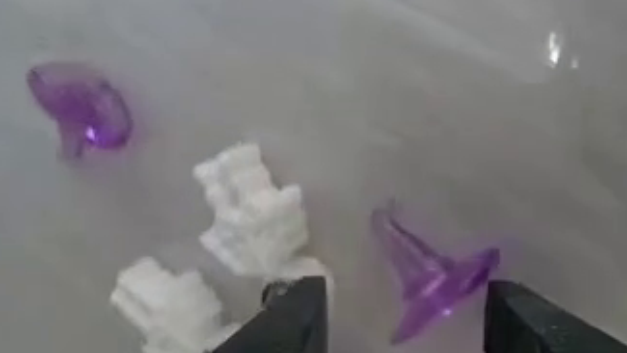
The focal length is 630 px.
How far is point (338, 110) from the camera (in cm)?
11.0
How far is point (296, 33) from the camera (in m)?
0.109
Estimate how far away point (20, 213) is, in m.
0.151
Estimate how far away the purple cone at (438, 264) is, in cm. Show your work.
Physical size ≈ 1.9 cm
Edges: (396, 272), (498, 254)
Apparent size = √((498 − 396)² + (272 − 254)²) = 104 px
Depth = focal length × physical size / apparent size = 630 × 1.9 / 104 = 11.5 cm
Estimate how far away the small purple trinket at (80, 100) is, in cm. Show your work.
Physical size ≈ 2.0 cm
Edges: (61, 62), (103, 146)
Apparent size = √((103 − 61)² + (146 − 62)²) = 94 px
Depth = focal length × physical size / apparent size = 630 × 2.0 / 94 = 13.4 cm
